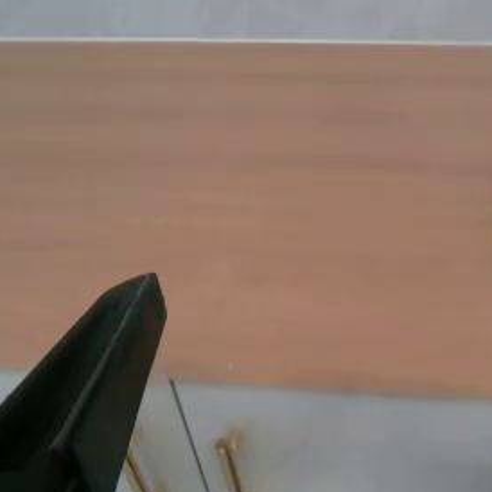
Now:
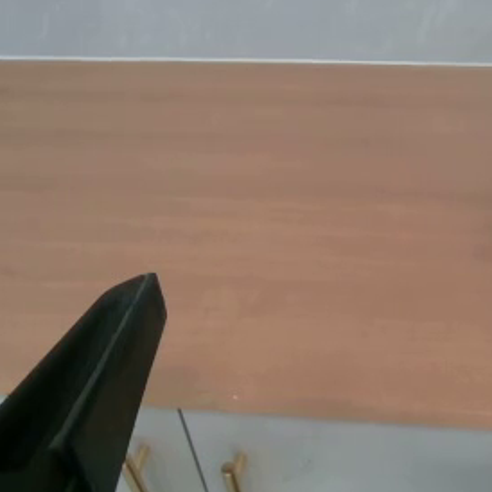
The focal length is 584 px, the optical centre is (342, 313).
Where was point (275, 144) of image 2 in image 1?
[273, 120]
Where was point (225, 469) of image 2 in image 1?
[219, 445]
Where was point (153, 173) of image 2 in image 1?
[148, 148]
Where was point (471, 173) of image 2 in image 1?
[474, 147]
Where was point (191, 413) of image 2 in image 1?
[184, 385]
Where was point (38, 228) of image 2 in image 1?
[29, 202]
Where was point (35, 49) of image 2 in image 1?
[29, 29]
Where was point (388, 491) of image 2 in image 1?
[390, 470]
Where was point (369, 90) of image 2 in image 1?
[369, 68]
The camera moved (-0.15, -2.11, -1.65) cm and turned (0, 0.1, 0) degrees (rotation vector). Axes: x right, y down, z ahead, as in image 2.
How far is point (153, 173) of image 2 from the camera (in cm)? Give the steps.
Match in image 1: (148, 148)
Lens distortion: small
Without the rotation = (148, 148) rotated by (0, -0.1, 0) degrees = (147, 148)
Parallax in y = 148 - 173 = -25 px
Pixels from centre = 148 - 313 = -165 px
Depth = (focal length · move down - pixels from centre · move ahead) / parallax = (584 · (-2.11) - (-165) · (-1.65)) / (-25) = (-1232.24 - 272.25) / (-25) = -1504.49 / (-25) = 60.2 cm
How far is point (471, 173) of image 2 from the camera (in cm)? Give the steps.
Match in image 1: (474, 147)
Lens distortion: small
Without the rotation = (474, 147) rotated by (0, -0.1, 0) degrees = (473, 147)
Parallax in y = 147 - 173 = -26 px
Pixels from centre = 147 - 313 = -166 px
Depth = (focal length · move down - pixels from centre · move ahead) / parallax = (584 · (-2.11) - (-166) · (-1.65)) / (-26) = (-1232.24 - 273.9) / (-26) = -1506.14 / (-26) = 57.9 cm
